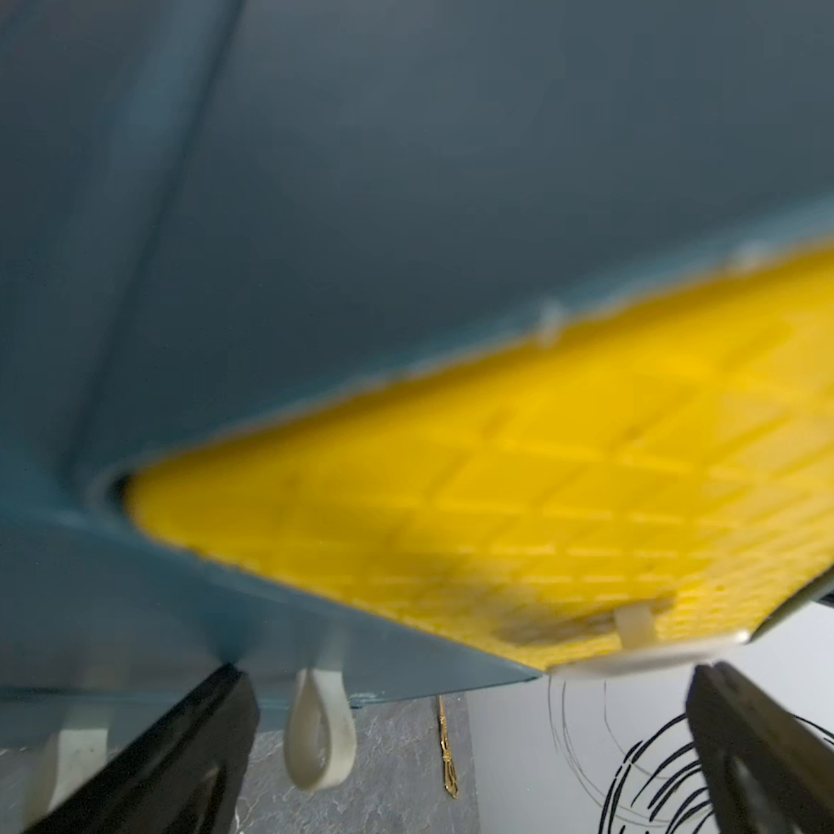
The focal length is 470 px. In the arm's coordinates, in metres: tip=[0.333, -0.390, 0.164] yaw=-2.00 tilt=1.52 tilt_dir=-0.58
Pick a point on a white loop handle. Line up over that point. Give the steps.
White loop handle: pixel (318, 728)
Spot straight below the gripper: (307, 713)
Gap right in the picture ≈ 0.005 m
Gap up in the picture ≈ -0.001 m
Picture right, in the arm's axes = (cos(yaw), sin(yaw)) = (cos(-2.00), sin(-2.00)) = (-0.416, -0.909)
Picture up, in the arm's axes = (-sin(yaw), cos(yaw)) = (0.909, -0.416)
Move = gap right × picture right + gap up × picture up = 0.005 × (-0.416, -0.909) + (-0.001) × (0.909, -0.416) = (-0.003, -0.004) m
Goal = tip + move = (0.333, -0.390) + (-0.003, -0.004) = (0.330, -0.394) m
Distance to move = √((-0.003)² + (-0.004)²) = 0.005 m
Lined up before the move (within 0.02 m)? 0.005 < 0.02, so yes
